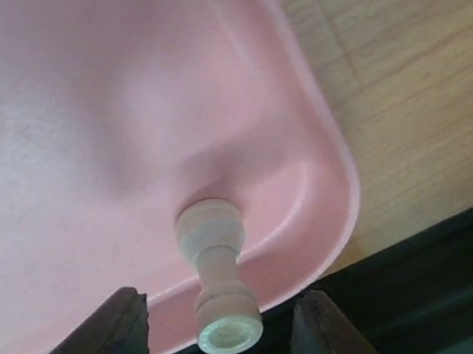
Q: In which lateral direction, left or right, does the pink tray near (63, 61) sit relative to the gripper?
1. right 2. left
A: 2
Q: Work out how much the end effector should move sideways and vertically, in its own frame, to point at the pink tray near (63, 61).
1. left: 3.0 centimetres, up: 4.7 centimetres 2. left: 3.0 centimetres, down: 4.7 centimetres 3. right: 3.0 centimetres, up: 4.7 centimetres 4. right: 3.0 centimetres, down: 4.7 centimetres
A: 1
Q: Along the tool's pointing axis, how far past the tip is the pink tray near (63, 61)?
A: 1.5 centimetres.
